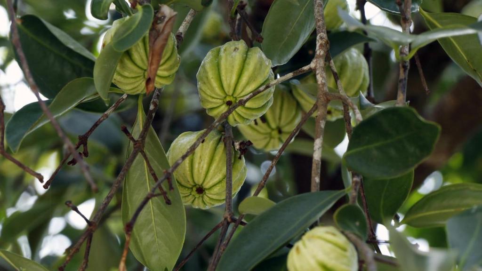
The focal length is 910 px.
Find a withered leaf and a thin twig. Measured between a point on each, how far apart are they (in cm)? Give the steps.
Withered leaf: pixel (158, 41), depth: about 61.0 cm
Thin twig: pixel (268, 172), depth: about 62.3 cm
Gap across the image: about 11.5 cm
Depth gap = 62.3 - 61.0 = 1.3 cm
Total distance = sqrt(gap across the image^2 + depth gap^2) = sqrt(11.5^2 + 1.3^2) = 11.6 cm
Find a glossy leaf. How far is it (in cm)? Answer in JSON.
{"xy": [275, 229], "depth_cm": 57.1}
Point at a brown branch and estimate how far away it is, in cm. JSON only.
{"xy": [85, 138], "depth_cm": 67.9}
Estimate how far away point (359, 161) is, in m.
0.578
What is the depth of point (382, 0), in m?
0.709
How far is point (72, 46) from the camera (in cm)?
69.6
